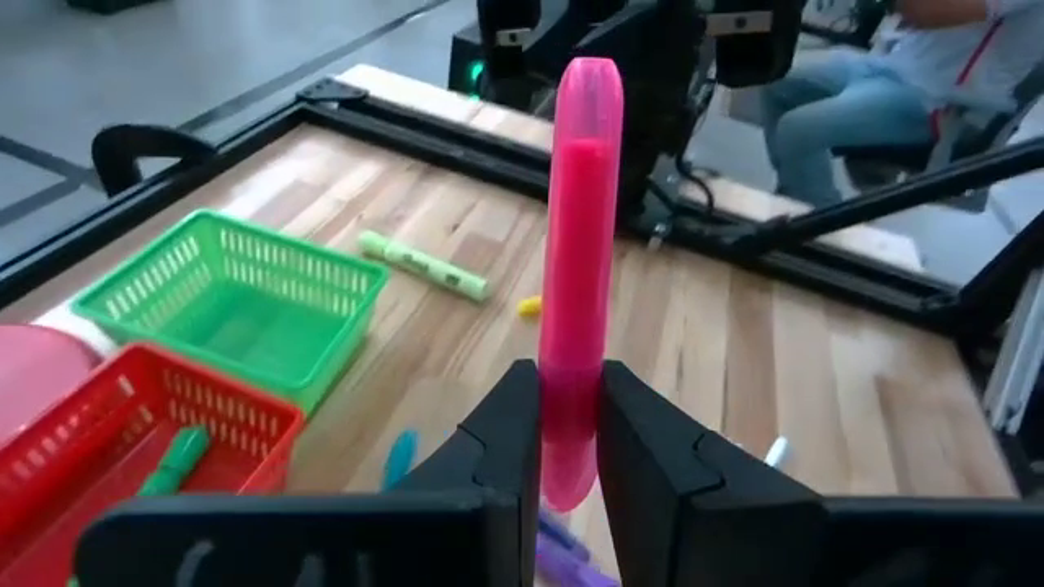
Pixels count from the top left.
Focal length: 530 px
the pink marker @ column 583, row 245 tip-to-tip length - 8.6 cm.
the green marker @ column 172, row 462 vs the pink marker @ column 583, row 245 closest - The pink marker.
width of the pink marker @ column 583, row 245 in scene - 1.1 cm.
the green marker @ column 172, row 462 to the pink marker @ column 583, row 245 dist - 30.2 cm.
